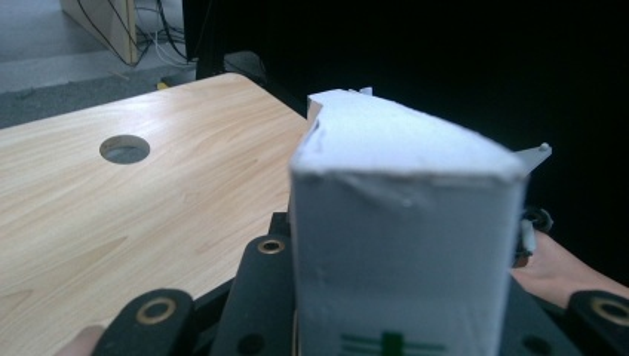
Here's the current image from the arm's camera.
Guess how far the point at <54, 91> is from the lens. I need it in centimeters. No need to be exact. 124 cm
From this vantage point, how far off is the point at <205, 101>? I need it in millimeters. 468 mm
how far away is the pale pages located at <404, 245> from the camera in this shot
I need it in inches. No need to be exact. 2 in
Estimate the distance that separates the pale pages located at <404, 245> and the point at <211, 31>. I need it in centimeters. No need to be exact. 150 cm
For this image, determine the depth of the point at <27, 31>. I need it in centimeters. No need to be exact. 144 cm
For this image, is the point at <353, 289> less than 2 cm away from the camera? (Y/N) N
